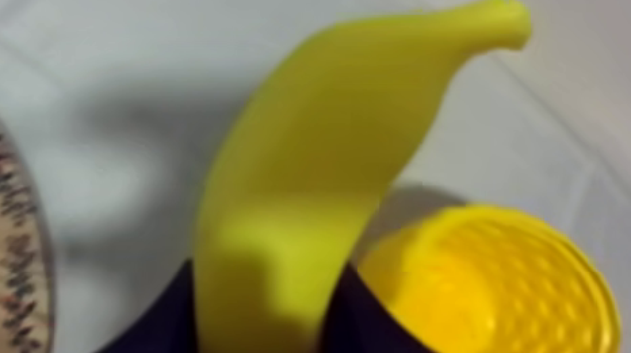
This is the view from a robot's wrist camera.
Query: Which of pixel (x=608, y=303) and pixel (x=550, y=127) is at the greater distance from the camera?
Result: pixel (x=550, y=127)
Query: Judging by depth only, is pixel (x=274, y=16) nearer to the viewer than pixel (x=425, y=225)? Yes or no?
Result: no
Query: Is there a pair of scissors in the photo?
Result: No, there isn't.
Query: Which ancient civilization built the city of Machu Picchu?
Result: Machu Picchu was built by the Inca.
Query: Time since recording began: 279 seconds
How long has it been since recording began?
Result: 279 seconds
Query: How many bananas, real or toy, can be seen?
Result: Just one
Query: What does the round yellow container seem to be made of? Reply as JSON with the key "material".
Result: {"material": "plastic"}
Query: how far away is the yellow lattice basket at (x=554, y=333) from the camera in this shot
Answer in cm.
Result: approx. 32.4 centimetres
